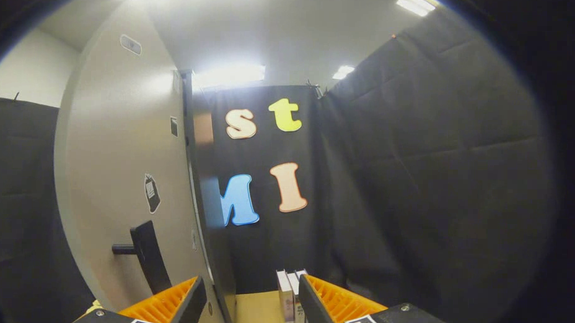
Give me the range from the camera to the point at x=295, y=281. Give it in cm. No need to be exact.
49 cm
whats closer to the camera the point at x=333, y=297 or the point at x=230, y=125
The point at x=333, y=297
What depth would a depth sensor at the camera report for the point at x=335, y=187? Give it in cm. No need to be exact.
106 cm
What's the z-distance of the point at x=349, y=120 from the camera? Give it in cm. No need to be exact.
106 cm
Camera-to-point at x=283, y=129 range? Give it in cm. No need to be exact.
117 cm
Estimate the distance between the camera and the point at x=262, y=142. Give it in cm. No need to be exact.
111 cm
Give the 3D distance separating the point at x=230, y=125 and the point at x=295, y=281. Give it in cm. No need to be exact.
93 cm
